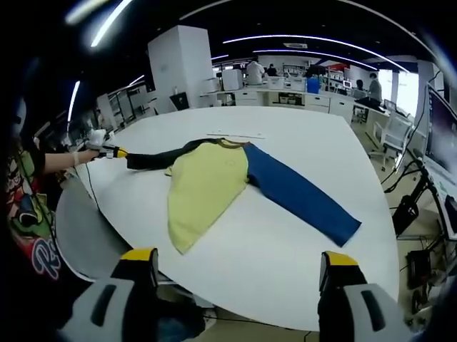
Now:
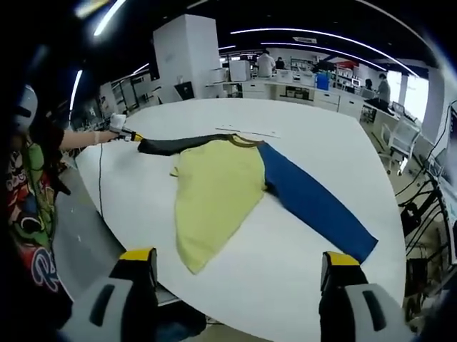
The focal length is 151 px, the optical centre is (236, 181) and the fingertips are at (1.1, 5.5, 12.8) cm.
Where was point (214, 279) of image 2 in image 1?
[200, 258]
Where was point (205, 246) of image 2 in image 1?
[192, 230]
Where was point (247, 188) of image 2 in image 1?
[231, 182]
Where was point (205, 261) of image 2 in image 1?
[192, 242]
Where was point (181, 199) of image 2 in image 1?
[174, 193]
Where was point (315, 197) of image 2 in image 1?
[296, 186]
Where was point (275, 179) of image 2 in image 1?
[257, 173]
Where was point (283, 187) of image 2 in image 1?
[265, 179]
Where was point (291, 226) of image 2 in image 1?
[274, 212]
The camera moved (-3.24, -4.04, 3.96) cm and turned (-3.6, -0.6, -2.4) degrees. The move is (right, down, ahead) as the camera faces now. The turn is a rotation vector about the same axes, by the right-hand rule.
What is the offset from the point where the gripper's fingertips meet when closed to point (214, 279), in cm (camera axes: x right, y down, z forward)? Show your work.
In image 1: (200, 258)
Lens distortion: too large to triangulate
Depth ≈ 21.4 cm
Right of the camera ≈ -3.7 cm
Down from the camera ≈ 16.5 cm
Offset = (right, down, depth) − fingertips = (-3.7, 16.5, 21.4) − (1.1, 5.5, 12.8) = (-4.8, 11.0, 8.6) cm
Would the fingertips close on that exact spot? no
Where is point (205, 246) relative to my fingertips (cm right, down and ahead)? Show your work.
In image 1: (192, 230)
Lens distortion: too large to triangulate
Depth ≈ 25.8 cm
Right of the camera ≈ -5.8 cm
Down from the camera ≈ 12.1 cm
Offset = (right, down, depth) − fingertips = (-5.8, 12.1, 25.8) − (1.1, 5.5, 12.8) = (-6.9, 6.6, 13.0) cm
Would the fingertips close on that exact spot? no
